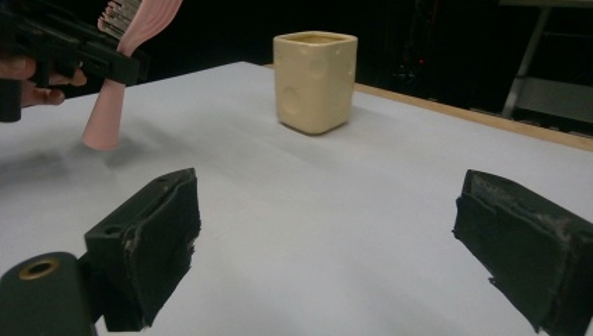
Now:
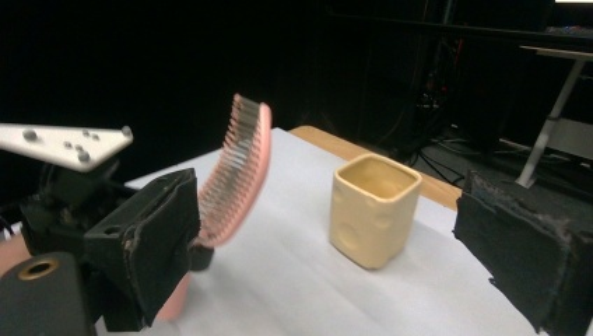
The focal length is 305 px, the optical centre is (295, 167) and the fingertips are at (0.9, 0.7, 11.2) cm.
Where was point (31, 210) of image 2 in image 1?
out of view
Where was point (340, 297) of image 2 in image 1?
[283, 153]
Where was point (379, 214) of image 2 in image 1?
[313, 62]
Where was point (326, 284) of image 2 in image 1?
[272, 146]
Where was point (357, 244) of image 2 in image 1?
[298, 106]
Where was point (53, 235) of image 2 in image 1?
out of view
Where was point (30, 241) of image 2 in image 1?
out of view
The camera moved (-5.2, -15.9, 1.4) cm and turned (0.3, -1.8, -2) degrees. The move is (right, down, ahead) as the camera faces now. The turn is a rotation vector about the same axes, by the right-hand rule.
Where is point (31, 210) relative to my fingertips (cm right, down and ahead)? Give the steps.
Same point in image 1: out of view, so can't triangulate
Estimated depth ≈ 20.9 cm
Right of the camera ≈ -18.3 cm
Down from the camera ≈ 3.0 cm
From the fingertips = (right, down, depth) - fingertips = (-18.3, 3.0, 20.9) - (0.9, 0.7, 11.2) = (-19.2, 2.3, 9.7) cm
Between the fingers? no
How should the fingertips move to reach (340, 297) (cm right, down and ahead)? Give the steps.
Same point in image 1: (283, 153)
Lens distortion: small
Without the rotation = (283, 153) rotated by (-0.3, 1.8, 2) degrees = (293, 154)
Shift in y = 154 - 297 = -143 px
Pixels from centre = 154 - 167 = -13 px
Depth = (focal length * move down - pixels from centre * move ahead) / shift = (305 * (-15.9) - (-13) * 1.4) / (-143) = (-4849.5 - (-18.2)) / (-143) = -4831.3 / (-143) = 33.8 cm
Right of the camera = (x - centre x) * depth / focal length = (340 - 295) * 33.8 / 305 = 5.0 cm
Down from the camera = (y - centre y) * depth / focal length = (297 - 167) * 33.8 / 305 = 14.4 cm
From the fingertips = (right, down, depth) - fingertips = (5.0, 14.4, 33.8) - (0.9, 0.7, 11.2) = (4.1, 13.7, 22.6) cm
Between the fingers? no
